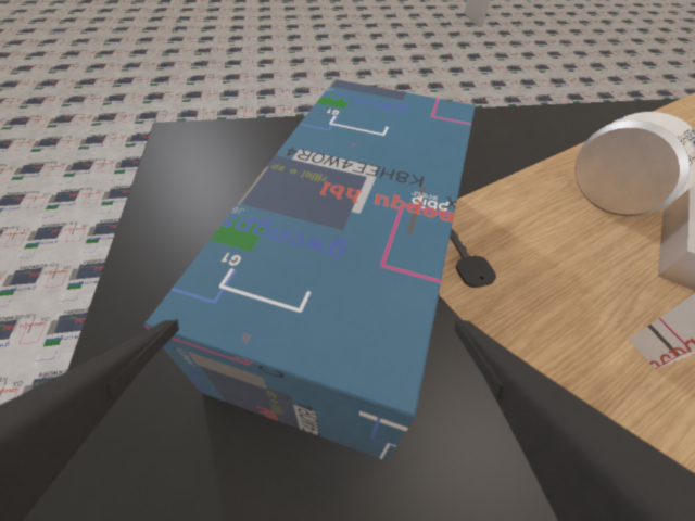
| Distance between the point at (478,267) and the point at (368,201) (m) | 0.129 |
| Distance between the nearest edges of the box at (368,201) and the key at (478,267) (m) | 0.008 |
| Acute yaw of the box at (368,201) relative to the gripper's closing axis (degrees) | 72 |
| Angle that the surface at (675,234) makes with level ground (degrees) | 90 |
